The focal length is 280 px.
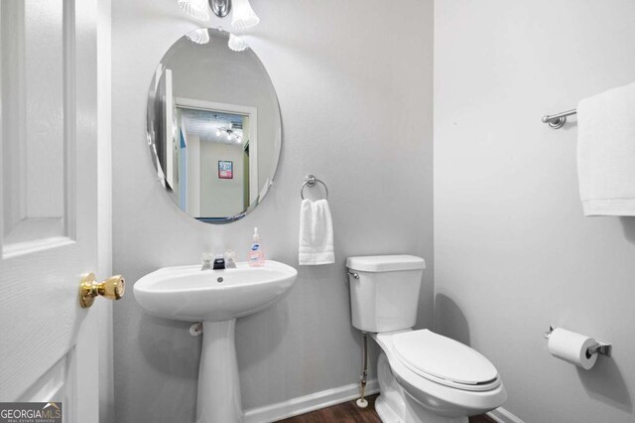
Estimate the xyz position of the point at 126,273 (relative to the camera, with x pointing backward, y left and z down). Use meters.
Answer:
(-1.22, 0.84, 0.27)

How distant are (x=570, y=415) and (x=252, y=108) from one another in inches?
77.7

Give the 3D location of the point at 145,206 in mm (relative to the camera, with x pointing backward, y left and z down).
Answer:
(-1255, 780, -25)

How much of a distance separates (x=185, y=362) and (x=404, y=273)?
1169mm

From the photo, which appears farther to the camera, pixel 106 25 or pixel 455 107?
pixel 455 107

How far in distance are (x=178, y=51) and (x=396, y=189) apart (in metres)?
1.39

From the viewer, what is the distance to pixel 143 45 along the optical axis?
4.11 feet

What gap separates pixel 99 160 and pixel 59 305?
34.6 inches

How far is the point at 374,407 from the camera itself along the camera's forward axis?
5.02 ft

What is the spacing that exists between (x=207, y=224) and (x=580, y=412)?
177 centimetres

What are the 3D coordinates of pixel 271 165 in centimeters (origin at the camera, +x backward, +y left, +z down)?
(-147, 25, -25)

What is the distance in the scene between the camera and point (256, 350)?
1419 millimetres

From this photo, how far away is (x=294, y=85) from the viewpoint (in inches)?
59.7

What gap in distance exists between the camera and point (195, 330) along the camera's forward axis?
129cm

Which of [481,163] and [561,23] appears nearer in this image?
[561,23]

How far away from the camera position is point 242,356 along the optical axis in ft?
4.58

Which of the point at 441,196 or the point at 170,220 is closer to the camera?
the point at 170,220

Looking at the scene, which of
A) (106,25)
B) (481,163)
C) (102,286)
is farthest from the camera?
(481,163)

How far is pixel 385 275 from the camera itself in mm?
1468

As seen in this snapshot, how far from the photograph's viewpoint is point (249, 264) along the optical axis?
1.35 meters

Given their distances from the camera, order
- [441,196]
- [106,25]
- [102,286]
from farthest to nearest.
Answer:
[441,196] > [106,25] > [102,286]

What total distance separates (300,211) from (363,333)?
0.79 m

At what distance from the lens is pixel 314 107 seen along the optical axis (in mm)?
1562
